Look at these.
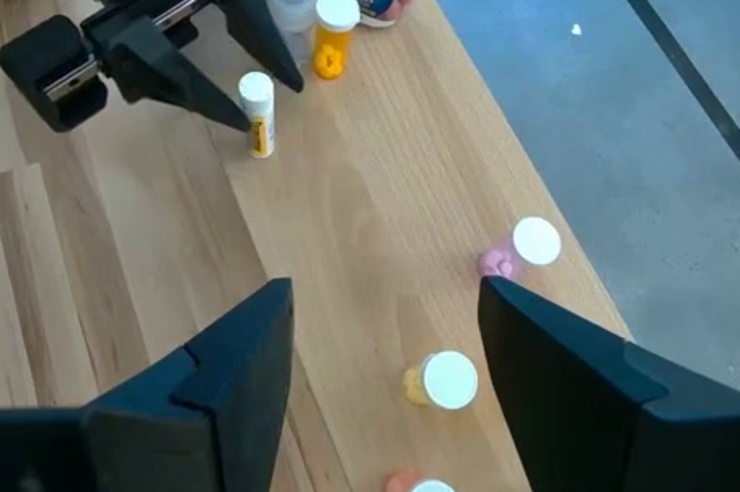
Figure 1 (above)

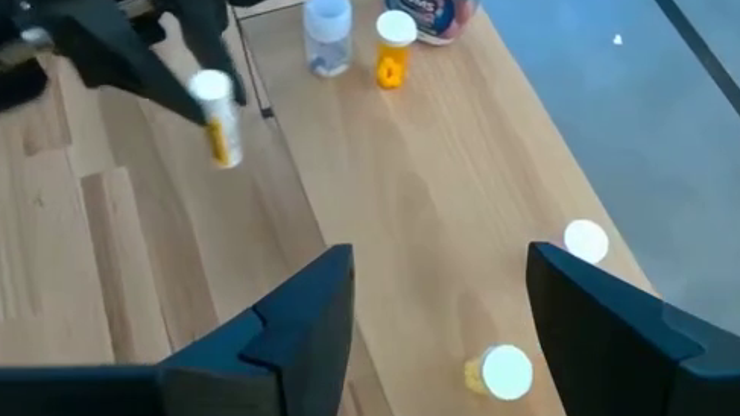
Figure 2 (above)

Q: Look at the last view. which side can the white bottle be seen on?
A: Left
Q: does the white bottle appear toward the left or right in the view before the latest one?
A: Left
